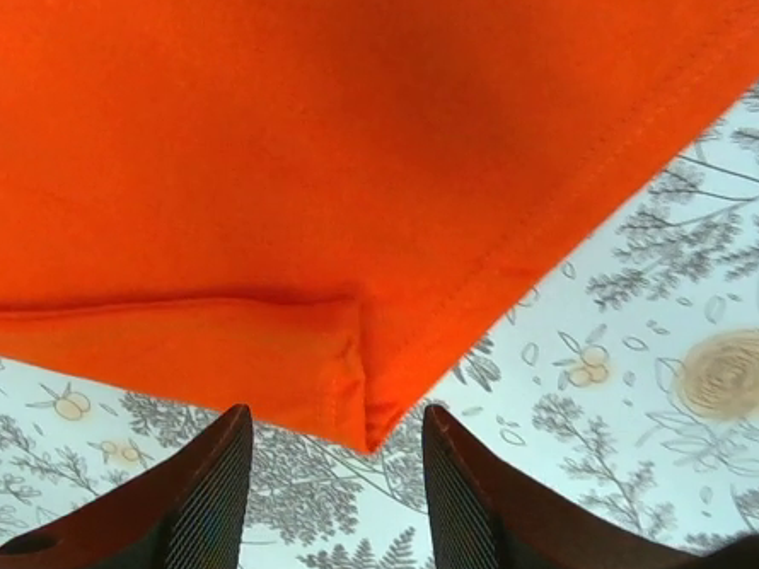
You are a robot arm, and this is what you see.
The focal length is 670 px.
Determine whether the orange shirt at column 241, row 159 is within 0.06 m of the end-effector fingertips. No
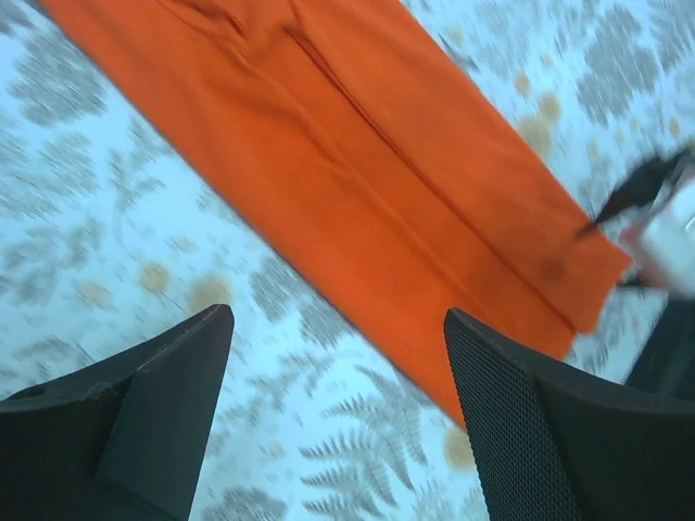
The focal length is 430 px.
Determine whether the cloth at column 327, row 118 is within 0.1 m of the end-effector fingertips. No
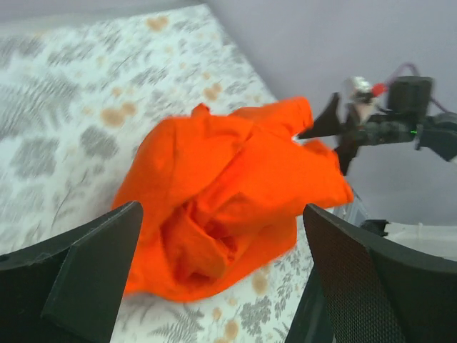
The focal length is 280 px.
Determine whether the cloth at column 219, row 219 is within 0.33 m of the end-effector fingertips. Yes
